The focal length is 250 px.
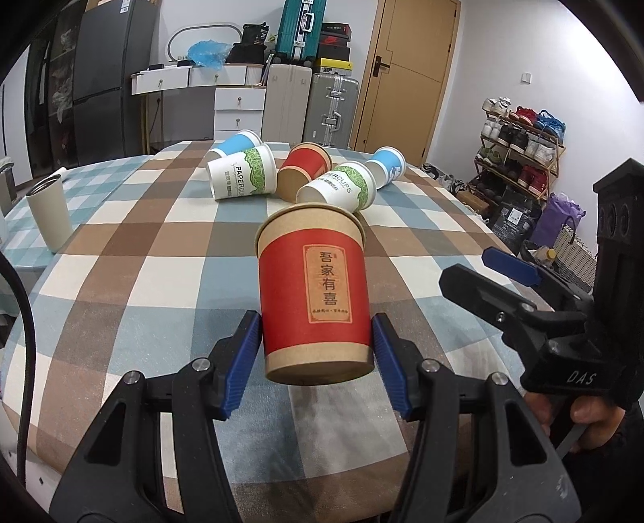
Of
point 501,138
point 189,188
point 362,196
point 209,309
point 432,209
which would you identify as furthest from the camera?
point 501,138

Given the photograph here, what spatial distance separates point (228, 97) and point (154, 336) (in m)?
1.74

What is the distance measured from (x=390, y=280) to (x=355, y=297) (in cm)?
14.5

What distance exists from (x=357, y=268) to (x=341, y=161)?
0.48 meters

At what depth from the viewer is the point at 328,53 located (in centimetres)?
141.4

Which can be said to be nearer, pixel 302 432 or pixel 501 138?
pixel 302 432

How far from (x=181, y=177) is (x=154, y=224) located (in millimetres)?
150

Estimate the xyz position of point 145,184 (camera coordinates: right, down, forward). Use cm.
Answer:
(-29.1, -11.9, 33.7)

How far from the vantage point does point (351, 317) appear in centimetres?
10.7

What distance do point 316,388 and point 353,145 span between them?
2562 mm

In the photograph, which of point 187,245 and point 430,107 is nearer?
point 187,245

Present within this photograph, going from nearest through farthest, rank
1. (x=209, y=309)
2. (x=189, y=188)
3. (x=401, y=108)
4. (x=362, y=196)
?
1. (x=209, y=309)
2. (x=362, y=196)
3. (x=189, y=188)
4. (x=401, y=108)

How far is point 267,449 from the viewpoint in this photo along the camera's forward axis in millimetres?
110

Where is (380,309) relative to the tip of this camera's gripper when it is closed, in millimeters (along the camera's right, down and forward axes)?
(58, 14, 82)

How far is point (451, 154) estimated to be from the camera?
2291 mm

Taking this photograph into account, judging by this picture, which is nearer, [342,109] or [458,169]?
[342,109]

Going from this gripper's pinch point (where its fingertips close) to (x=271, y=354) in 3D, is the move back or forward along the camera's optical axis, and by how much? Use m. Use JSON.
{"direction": "back", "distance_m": 0.026}

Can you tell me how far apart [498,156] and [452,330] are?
81.89 inches

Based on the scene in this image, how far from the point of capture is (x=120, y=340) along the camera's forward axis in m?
0.14

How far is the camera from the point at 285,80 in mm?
1388

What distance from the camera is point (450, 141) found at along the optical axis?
2276 mm

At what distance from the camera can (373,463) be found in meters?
0.11

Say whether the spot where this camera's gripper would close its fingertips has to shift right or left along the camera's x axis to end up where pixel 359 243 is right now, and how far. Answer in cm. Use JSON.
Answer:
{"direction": "right", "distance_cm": 2.5}

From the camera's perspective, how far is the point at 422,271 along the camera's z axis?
267 millimetres

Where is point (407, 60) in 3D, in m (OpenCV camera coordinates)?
(0.951, -2.018, 1.854)

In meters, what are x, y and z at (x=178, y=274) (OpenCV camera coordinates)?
(-0.128, 0.019, 0.204)

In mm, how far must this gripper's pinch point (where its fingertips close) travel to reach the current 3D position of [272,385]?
60
